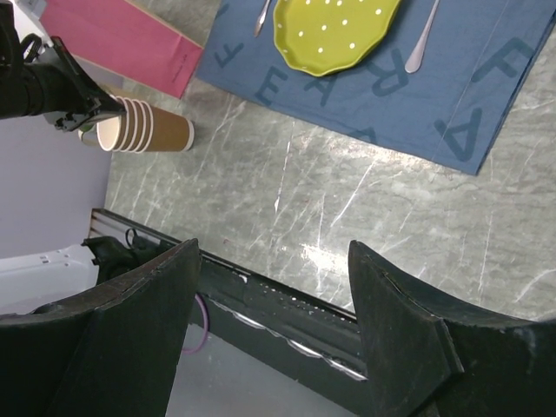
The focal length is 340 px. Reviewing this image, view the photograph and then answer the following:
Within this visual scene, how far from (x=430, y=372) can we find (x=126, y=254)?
1.962 ft

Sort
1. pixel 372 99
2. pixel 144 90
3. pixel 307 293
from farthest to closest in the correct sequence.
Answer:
pixel 144 90
pixel 307 293
pixel 372 99

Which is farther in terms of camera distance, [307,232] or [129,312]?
[307,232]

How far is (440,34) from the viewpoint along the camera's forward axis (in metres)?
0.40

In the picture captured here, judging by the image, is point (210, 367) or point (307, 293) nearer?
point (307, 293)

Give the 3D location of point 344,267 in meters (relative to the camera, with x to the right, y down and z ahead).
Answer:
(0.081, 0.082, 0.463)

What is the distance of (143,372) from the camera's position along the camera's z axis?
91 mm

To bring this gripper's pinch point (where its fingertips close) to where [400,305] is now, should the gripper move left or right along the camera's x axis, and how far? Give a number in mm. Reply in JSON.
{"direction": "right", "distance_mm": 33}

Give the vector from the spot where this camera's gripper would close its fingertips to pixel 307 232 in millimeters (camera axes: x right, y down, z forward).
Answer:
(38, 19, 349)

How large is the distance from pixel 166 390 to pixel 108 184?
811 millimetres

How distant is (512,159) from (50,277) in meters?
0.62

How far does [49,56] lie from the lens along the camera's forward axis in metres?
0.40

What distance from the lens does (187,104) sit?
0.66 metres

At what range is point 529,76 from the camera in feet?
1.16

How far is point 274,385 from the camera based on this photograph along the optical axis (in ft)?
1.69

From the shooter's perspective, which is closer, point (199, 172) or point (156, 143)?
point (156, 143)

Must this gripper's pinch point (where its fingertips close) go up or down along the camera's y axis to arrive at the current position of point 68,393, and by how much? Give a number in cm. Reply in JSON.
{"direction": "down", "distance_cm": 1.7}

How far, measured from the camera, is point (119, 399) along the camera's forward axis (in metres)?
0.08

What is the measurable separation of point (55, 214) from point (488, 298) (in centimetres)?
85.4

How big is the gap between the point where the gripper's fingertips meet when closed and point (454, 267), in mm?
314

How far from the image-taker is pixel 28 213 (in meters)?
0.73

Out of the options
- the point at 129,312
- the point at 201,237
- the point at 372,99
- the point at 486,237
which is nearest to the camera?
the point at 129,312

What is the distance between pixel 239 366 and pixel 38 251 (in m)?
0.55

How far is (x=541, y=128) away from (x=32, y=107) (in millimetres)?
550

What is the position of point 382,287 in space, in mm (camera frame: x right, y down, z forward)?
(27, 23, 95)

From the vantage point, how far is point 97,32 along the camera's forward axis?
0.50 meters

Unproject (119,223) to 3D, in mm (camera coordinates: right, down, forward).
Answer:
(-375, 38, 771)
